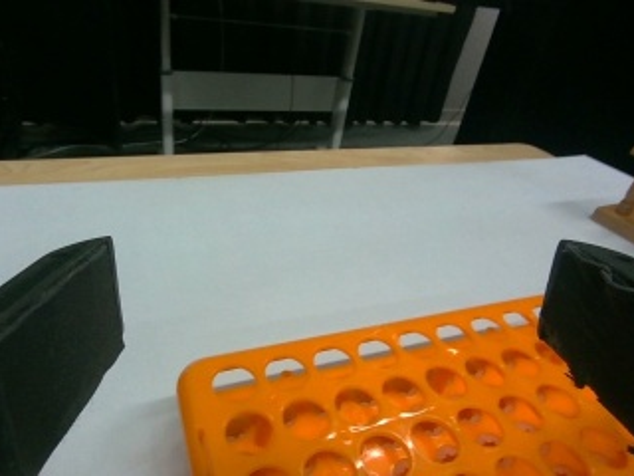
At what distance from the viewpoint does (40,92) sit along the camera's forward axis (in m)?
1.66

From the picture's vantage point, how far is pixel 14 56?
5.319 ft

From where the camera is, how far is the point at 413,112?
2.68 m

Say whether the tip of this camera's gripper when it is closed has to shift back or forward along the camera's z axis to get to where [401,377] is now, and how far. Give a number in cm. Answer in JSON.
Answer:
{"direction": "forward", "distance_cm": 7.9}

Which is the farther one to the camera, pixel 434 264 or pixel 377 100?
pixel 377 100

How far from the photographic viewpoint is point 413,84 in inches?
100.63

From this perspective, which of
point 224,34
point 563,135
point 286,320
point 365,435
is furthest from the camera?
point 224,34

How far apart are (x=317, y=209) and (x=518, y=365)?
233 mm

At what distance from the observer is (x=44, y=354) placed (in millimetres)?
62

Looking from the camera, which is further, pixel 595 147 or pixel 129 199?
pixel 595 147

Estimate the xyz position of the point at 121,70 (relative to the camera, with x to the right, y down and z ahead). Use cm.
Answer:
(-88.6, -76.0, 189.1)

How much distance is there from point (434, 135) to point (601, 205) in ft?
7.38

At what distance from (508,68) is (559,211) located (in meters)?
1.13

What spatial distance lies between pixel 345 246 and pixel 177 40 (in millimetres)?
1696

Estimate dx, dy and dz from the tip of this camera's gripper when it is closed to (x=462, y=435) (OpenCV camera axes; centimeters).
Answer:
(5.5, 7.0, 5.9)

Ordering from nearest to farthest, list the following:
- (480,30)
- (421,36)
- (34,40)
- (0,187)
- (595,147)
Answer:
(0,187), (595,147), (34,40), (421,36), (480,30)

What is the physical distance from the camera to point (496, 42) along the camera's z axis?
4.789ft

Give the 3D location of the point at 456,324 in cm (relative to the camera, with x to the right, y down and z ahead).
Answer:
(7.2, 4.5, 22.8)

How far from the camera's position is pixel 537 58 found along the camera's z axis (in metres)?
1.33

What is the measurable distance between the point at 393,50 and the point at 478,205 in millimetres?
2158

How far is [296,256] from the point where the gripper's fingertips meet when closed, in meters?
0.23

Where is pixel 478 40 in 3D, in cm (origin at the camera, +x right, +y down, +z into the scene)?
(95.8, -117.7, 262.2)

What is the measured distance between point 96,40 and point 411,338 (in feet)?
5.26

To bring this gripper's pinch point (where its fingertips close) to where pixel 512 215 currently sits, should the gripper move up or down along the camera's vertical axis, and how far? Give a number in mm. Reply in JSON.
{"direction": "up", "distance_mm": 31}

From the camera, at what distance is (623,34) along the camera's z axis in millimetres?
1117

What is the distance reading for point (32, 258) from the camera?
0.931 feet

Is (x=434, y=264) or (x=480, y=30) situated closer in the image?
(x=434, y=264)
